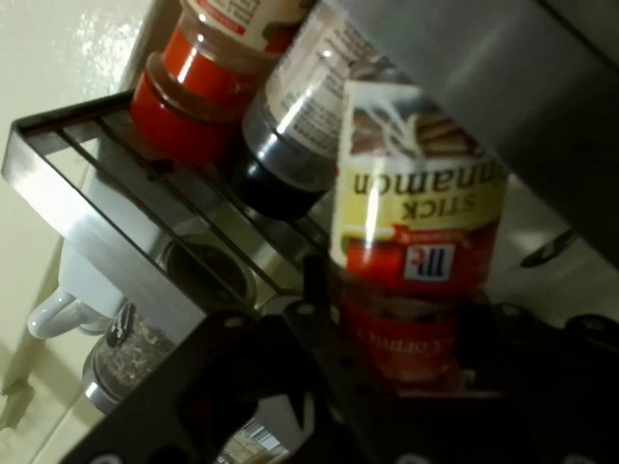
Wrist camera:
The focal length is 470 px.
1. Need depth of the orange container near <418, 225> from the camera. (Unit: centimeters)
12.3 centimeters.
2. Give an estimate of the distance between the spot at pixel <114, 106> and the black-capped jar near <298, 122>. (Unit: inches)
Around 3.8 inches.
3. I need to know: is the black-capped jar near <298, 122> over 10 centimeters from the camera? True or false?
True
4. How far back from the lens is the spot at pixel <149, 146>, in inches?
Roughly 8.0 inches.
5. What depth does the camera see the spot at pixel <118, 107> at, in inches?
The depth is 8.0 inches.
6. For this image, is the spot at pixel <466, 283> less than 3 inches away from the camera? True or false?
False
